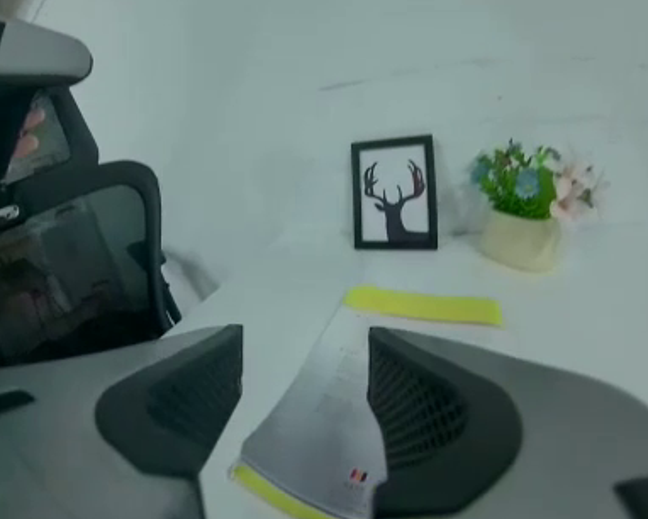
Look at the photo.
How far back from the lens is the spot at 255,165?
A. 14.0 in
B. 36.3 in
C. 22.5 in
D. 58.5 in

C

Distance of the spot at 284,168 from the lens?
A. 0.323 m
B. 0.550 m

B

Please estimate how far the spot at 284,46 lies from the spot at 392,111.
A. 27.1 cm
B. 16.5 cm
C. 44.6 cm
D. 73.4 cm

A

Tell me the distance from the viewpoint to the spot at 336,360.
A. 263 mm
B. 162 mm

A

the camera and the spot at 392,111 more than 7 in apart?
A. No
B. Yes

B

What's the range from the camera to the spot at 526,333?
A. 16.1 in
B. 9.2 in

B

